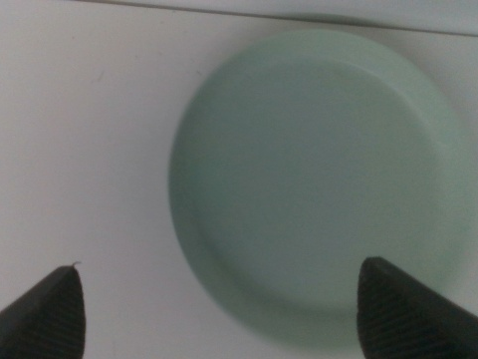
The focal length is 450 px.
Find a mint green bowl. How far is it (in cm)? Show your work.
Pixel: (322, 166)
Edge pixels: (192, 269), (444, 98)
Size in pixels = √((444 - 192)² + (269 - 98)²) = 305 px
Real size ≈ 20.1 cm
Depth = focal length × real size / size in pixels = 450 × 20.1 / 305 = 29.7 cm
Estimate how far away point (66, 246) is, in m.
0.274
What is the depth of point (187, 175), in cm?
28.5
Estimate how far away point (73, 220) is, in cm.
27.7
